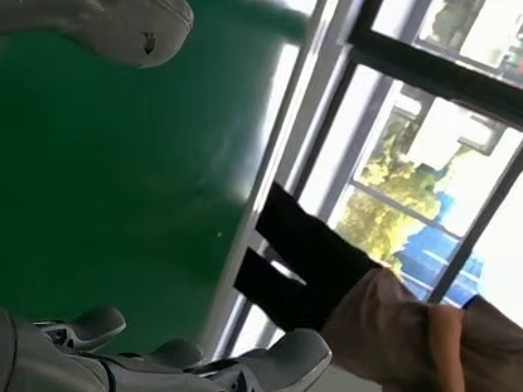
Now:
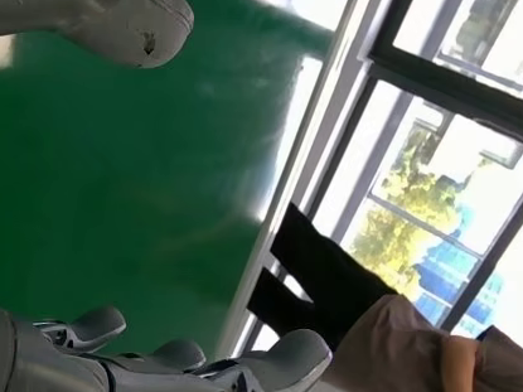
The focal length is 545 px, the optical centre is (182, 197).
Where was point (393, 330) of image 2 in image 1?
[381, 303]
